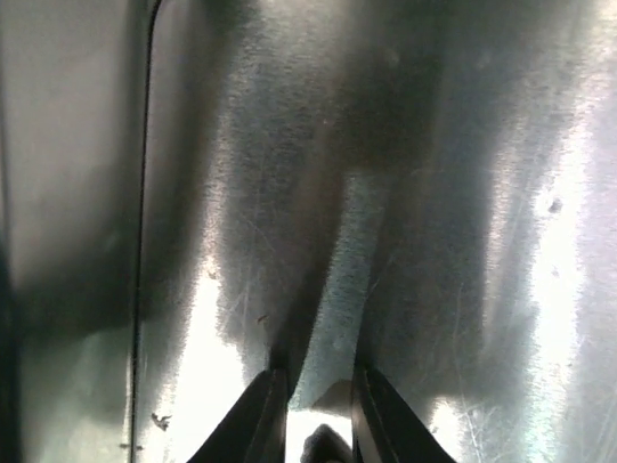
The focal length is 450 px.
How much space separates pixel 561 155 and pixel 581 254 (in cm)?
2.0

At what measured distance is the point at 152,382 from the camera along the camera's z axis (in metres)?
0.102

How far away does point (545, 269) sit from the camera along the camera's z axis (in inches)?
3.38

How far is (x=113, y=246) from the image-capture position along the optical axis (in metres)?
0.095

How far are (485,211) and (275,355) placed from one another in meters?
0.052

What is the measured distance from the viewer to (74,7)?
84 mm

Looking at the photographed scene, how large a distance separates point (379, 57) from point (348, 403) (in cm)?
7.1

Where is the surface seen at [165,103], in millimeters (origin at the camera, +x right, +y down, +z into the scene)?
(-28, -25, 87)

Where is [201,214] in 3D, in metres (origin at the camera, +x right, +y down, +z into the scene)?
(-0.022, -0.003, 0.091)

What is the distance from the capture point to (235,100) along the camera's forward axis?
0.282ft

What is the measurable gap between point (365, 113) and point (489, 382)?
0.201 feet

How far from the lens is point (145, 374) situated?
0.334ft

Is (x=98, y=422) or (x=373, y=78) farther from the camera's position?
(x=98, y=422)

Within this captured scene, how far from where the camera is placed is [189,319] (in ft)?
0.316

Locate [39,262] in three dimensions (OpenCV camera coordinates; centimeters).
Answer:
(-5.9, 0.7, 9.8)

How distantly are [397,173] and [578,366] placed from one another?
55 millimetres

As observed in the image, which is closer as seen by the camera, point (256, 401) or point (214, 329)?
point (256, 401)

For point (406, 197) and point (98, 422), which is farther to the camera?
point (98, 422)

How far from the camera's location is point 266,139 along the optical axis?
8.7 cm

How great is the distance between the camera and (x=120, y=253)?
95mm

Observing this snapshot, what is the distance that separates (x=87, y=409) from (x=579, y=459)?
113 millimetres
